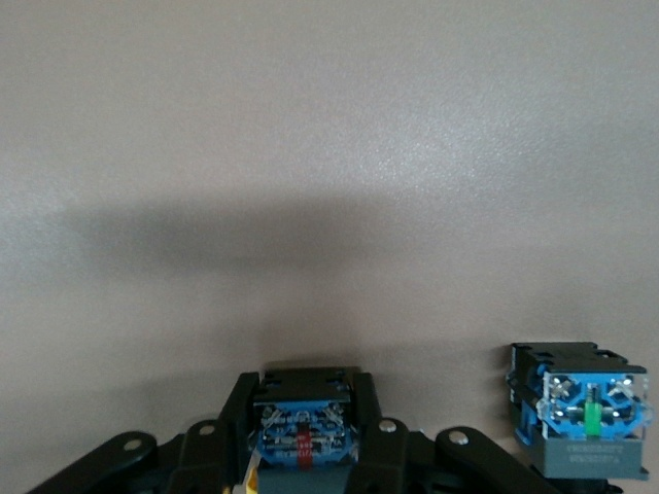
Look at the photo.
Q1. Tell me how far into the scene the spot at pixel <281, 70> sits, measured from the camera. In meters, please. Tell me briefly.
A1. The depth of the spot at pixel <281, 70> is 0.145 meters.

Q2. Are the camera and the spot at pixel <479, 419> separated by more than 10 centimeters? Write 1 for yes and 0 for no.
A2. 1

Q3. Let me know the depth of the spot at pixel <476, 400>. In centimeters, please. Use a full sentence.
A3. The distance from the camera to the spot at pixel <476, 400> is 16.0 centimeters.

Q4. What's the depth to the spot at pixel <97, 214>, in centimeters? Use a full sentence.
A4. The spot at pixel <97, 214> lies at roughly 15.3 centimeters from the camera.

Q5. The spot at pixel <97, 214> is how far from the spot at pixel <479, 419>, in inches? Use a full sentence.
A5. The 3D distance between the spot at pixel <479, 419> and the spot at pixel <97, 214> comes to 6.8 inches.

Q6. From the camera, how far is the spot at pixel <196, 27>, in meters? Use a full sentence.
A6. The distance between the lens and the spot at pixel <196, 27> is 0.143 meters.

